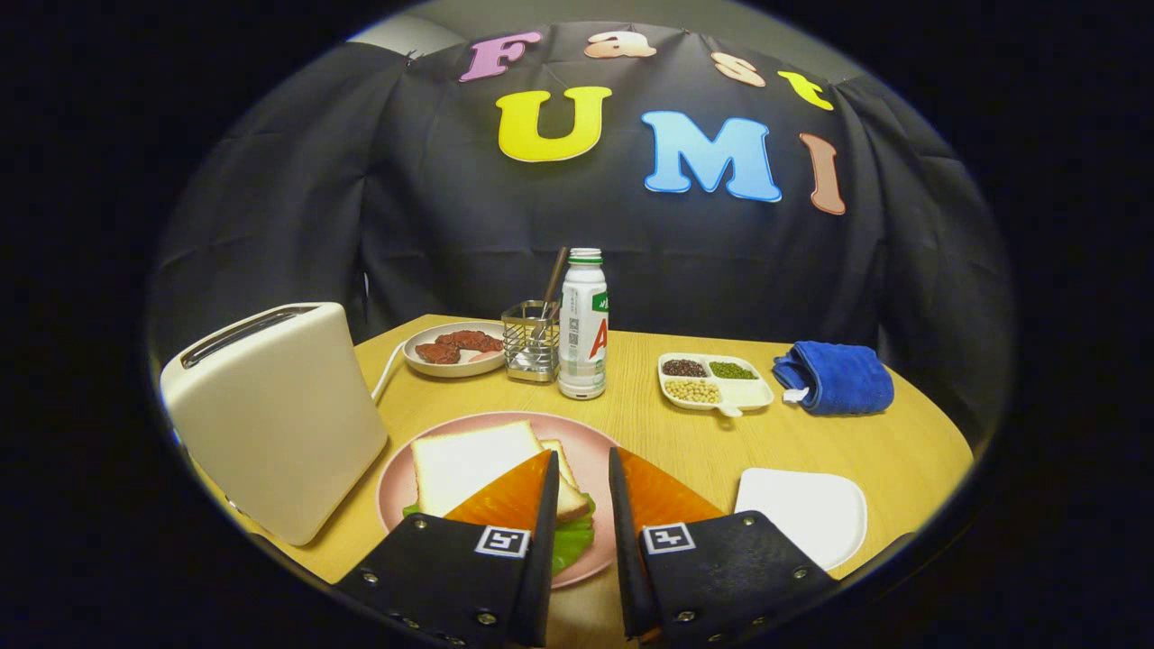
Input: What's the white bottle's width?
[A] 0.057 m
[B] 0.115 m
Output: [A]
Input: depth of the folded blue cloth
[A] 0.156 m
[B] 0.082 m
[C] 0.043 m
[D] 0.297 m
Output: [D]
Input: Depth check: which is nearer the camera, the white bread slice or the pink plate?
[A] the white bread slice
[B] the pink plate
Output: [A]
